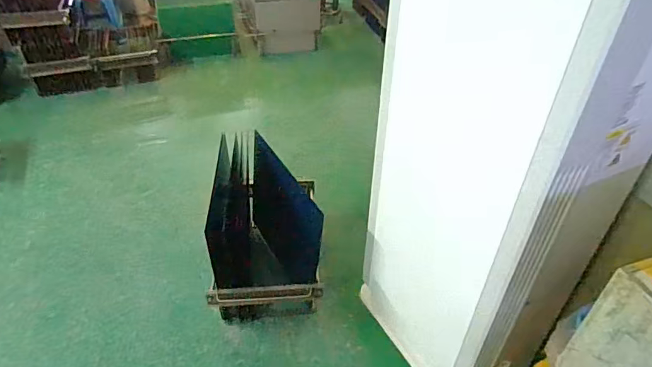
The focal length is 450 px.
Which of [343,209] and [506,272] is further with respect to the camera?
[343,209]

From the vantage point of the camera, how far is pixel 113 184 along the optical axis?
7.750ft

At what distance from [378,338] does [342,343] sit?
7.52 inches

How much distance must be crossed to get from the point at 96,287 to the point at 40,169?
87.9cm

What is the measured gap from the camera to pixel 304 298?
173.0 cm

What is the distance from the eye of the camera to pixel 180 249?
207.3cm

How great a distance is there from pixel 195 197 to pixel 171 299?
1.895 feet

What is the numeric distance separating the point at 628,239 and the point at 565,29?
786 mm

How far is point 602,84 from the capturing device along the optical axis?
75.9cm

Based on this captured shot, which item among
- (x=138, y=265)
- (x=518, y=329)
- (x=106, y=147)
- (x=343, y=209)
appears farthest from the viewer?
(x=106, y=147)

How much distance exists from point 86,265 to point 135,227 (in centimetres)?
26.9

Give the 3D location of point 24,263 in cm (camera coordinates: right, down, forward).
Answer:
(-134.1, 35.4, 200.7)

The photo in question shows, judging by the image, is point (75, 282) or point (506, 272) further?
point (75, 282)

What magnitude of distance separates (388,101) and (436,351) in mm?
848

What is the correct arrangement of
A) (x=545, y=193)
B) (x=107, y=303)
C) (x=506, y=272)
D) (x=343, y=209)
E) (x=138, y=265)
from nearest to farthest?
(x=545, y=193) → (x=506, y=272) → (x=107, y=303) → (x=138, y=265) → (x=343, y=209)

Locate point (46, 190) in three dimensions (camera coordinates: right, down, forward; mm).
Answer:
(-1418, 37, 2290)

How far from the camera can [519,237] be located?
39.96 inches

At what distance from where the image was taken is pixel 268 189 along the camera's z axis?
173.9cm

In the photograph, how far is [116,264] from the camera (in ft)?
6.63

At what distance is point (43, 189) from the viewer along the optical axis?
228.6cm

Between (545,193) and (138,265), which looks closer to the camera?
(545,193)

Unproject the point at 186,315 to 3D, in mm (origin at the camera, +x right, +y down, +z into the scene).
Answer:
(-559, 531, 1816)

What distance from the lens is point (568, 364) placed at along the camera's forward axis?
762mm
